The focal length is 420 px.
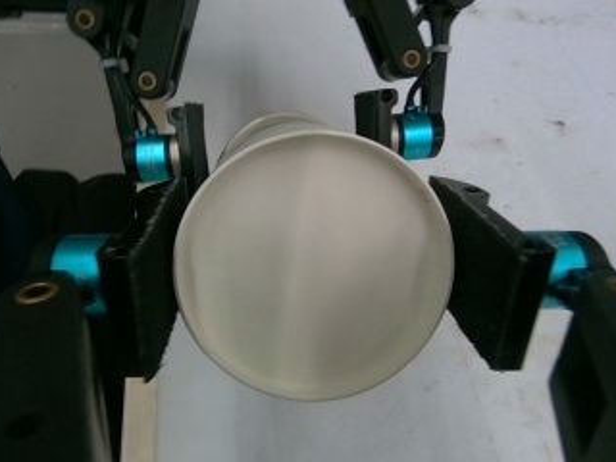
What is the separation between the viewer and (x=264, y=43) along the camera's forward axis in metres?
0.30

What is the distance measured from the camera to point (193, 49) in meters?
0.29

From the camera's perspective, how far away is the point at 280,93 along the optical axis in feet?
0.91

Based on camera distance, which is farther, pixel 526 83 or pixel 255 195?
pixel 526 83

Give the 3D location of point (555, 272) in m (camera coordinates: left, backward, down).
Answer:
(-0.043, -0.077, 0.007)

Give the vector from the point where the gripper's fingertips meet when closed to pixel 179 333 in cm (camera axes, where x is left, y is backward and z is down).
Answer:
(6.0, -8.0, 4.2)

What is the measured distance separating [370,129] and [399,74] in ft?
0.06

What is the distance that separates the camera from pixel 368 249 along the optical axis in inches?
3.37

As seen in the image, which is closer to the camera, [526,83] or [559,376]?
[559,376]

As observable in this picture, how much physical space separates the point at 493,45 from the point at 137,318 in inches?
13.63

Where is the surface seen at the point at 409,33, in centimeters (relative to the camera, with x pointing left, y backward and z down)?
(-2.9, -12.2, -5.7)

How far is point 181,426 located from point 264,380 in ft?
0.35

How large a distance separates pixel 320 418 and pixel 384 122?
12.8 centimetres

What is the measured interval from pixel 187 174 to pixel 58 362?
74mm

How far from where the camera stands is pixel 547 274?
2.95 inches

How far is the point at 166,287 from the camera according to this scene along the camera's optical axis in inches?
3.36

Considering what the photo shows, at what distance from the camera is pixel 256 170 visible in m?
0.08

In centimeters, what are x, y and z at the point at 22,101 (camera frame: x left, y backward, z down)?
(74.0, -101.9, -33.7)

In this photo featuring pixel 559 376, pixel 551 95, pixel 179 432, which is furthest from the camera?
pixel 551 95

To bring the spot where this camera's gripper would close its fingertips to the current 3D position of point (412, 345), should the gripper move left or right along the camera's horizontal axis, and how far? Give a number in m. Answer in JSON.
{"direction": "right", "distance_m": 0.023}

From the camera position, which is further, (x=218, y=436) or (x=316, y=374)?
(x=218, y=436)

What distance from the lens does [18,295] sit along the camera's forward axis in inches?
2.39

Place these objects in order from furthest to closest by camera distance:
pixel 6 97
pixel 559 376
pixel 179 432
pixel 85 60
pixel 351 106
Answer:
pixel 85 60
pixel 6 97
pixel 351 106
pixel 179 432
pixel 559 376

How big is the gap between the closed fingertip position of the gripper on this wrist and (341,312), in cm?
2.9

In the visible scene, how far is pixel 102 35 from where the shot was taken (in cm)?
11.1

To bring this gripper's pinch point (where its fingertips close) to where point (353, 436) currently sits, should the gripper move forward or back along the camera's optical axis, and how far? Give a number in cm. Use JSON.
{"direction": "forward", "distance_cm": 6.8}

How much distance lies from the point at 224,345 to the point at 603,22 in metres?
0.42
